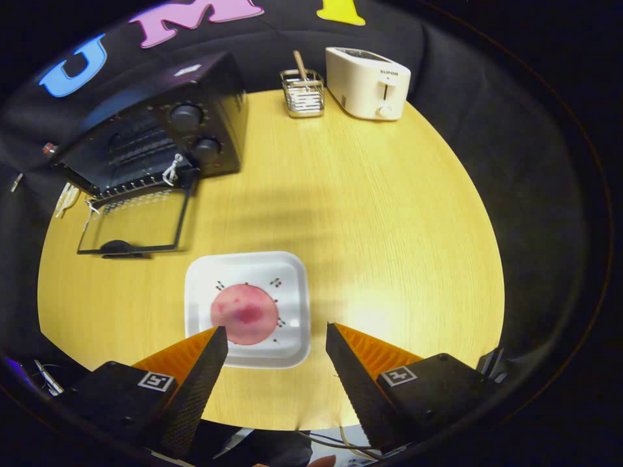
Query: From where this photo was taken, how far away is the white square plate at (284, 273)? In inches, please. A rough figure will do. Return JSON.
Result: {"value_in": 10}
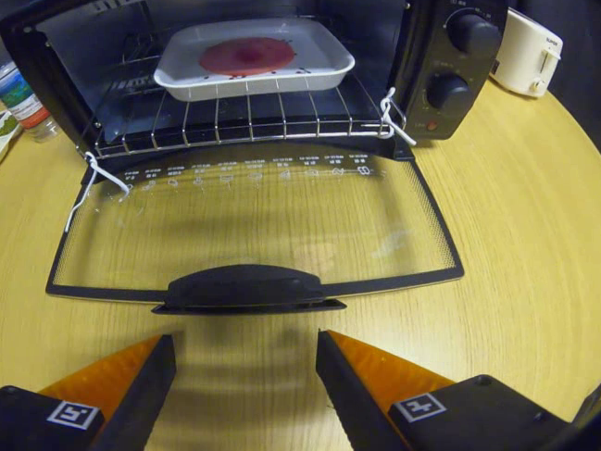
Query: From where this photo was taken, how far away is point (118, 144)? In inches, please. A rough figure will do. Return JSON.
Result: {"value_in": 7}
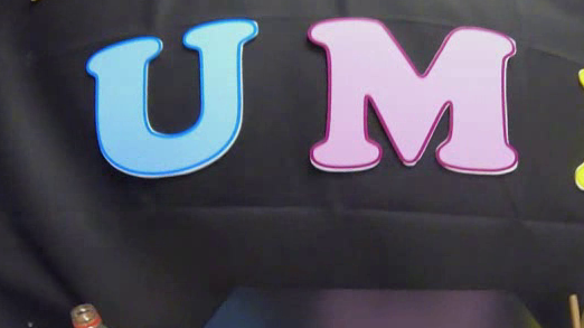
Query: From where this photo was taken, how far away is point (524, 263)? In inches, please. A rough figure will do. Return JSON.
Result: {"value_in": 22}
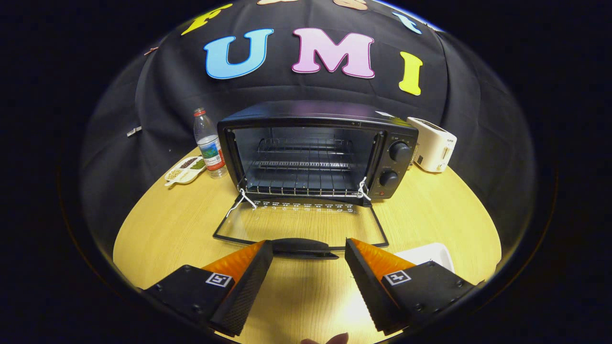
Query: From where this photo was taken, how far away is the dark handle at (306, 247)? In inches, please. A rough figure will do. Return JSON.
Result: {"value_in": 8}
